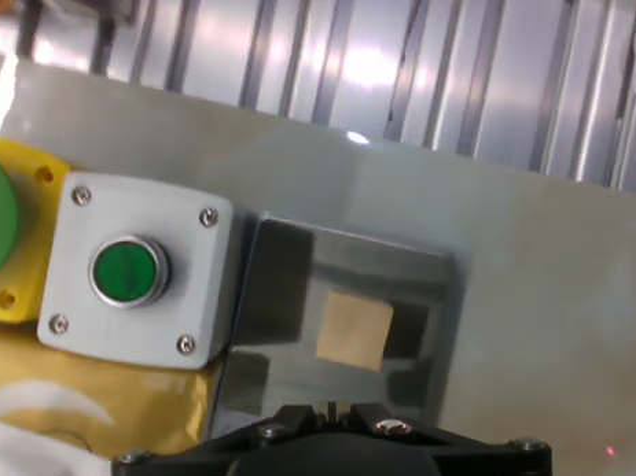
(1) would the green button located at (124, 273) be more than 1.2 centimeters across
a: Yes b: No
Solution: a
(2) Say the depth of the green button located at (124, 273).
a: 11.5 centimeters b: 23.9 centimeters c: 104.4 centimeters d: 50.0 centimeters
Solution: b
